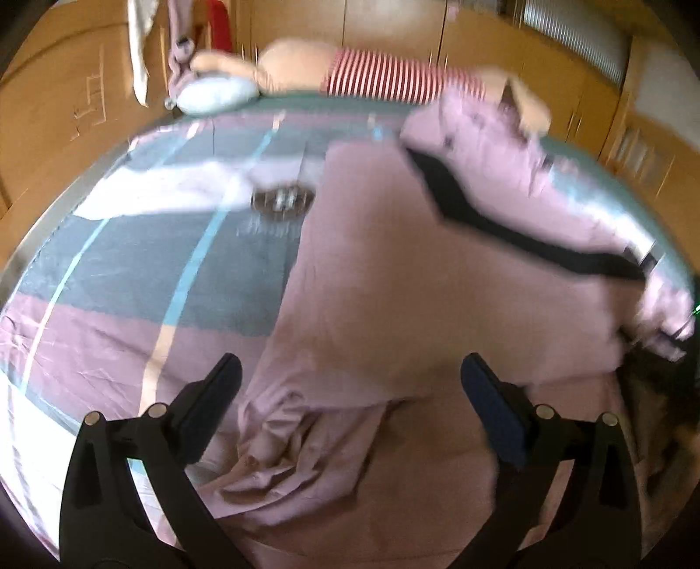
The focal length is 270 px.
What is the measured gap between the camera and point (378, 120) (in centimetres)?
51.9

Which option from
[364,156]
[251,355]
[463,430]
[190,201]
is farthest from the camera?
[190,201]

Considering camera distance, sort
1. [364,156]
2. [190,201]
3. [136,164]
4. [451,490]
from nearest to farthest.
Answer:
1. [451,490]
2. [364,156]
3. [190,201]
4. [136,164]

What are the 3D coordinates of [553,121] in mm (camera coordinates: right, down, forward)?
(942, -736, 819)

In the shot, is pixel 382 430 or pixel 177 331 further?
pixel 177 331

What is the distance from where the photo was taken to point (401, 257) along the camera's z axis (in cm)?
16.6

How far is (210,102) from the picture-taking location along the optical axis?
50.7cm

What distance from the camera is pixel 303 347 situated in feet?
0.411

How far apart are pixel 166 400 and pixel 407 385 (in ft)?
0.503

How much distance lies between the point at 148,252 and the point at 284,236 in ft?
0.490

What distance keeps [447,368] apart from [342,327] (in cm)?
6.1

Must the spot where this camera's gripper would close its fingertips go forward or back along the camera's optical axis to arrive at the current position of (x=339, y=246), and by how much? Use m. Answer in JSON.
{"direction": "forward", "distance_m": 0.041}

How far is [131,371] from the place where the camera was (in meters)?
0.141

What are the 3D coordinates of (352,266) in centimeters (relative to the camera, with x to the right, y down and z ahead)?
(0.1, -0.8, 16.0)

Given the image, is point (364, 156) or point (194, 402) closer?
point (194, 402)

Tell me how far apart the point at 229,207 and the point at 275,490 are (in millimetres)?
271

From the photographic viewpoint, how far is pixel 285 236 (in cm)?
24.5

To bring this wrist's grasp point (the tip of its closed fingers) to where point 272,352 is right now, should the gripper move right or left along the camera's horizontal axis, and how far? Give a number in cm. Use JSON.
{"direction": "left", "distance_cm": 4.0}

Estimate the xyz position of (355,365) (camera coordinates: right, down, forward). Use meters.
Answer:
(0.002, 0.041, 0.123)

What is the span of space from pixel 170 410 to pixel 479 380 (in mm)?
109

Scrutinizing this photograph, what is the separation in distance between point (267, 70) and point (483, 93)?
0.673 metres

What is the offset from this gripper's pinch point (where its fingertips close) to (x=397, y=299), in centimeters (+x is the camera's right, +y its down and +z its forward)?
(2.6, -2.4, 1.7)

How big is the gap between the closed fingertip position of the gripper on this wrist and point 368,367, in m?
0.013

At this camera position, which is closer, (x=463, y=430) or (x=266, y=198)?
(x=463, y=430)

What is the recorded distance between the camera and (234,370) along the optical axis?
9.6 centimetres

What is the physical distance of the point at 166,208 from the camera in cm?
26.8

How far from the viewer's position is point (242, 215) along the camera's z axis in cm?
26.2
